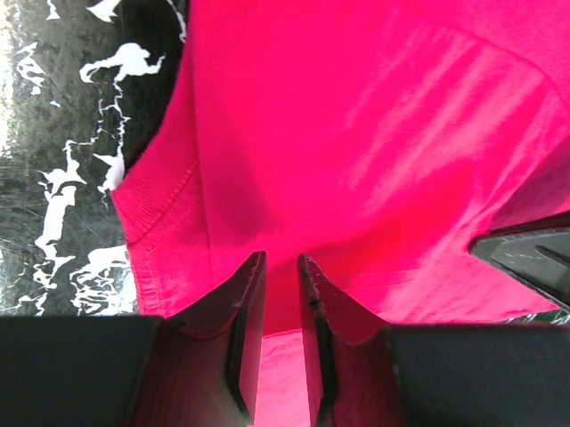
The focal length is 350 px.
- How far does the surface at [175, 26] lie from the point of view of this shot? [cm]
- around 10.2 cm
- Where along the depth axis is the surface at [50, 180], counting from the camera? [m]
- around 0.115 m
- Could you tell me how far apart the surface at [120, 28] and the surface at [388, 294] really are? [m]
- around 0.196 m
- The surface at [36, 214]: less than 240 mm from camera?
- yes
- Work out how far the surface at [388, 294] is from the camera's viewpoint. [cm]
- around 22.0 cm
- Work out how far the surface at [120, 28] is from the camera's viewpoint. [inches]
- around 3.8 in
